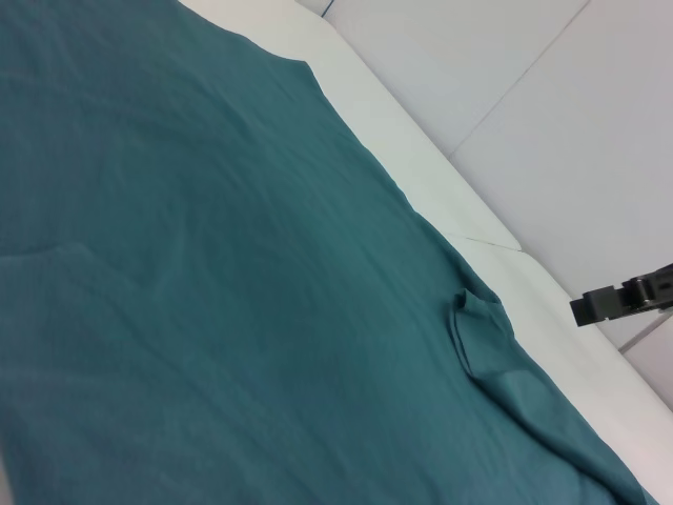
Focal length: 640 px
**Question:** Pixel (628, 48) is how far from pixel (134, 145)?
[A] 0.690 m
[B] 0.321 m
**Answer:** A

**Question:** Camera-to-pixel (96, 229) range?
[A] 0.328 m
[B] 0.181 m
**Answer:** A

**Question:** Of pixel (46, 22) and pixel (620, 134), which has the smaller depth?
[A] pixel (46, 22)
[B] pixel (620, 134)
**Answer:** A

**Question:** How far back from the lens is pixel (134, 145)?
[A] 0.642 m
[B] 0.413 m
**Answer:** B

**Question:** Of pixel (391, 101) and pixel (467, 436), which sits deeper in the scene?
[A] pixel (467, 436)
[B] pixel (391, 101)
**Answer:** B

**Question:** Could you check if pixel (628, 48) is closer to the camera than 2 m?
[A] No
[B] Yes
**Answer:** B

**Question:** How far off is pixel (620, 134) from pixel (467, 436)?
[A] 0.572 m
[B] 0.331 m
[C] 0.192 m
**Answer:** A

